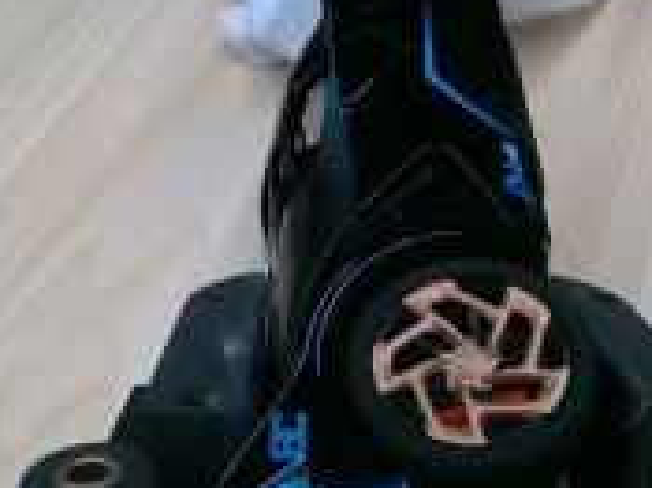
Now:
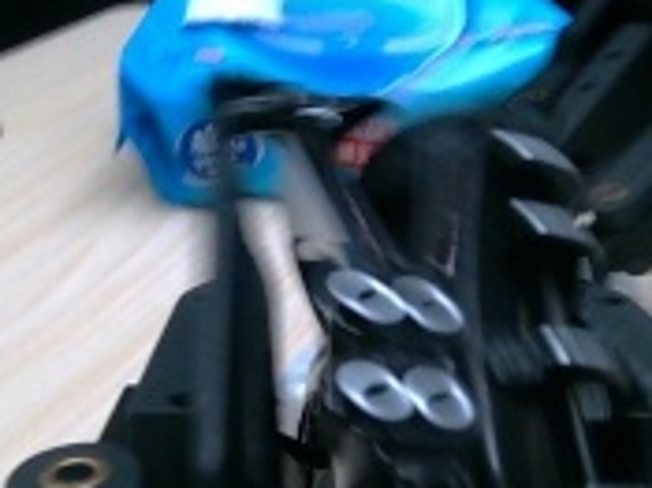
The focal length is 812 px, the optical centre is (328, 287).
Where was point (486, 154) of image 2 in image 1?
moved
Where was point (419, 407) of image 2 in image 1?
moved
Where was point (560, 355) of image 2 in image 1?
moved
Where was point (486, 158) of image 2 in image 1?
moved
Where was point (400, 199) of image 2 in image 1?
moved
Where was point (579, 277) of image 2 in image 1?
on the gripper
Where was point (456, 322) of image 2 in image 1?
moved
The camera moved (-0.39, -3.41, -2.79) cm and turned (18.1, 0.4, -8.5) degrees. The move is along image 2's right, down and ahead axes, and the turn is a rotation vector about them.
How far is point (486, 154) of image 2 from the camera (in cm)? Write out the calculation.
In image 1: it moved, so can't triangulate
Depth ≈ 9.2 cm
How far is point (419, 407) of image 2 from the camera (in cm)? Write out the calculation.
In image 1: it moved, so can't triangulate
Depth ≈ 6.9 cm
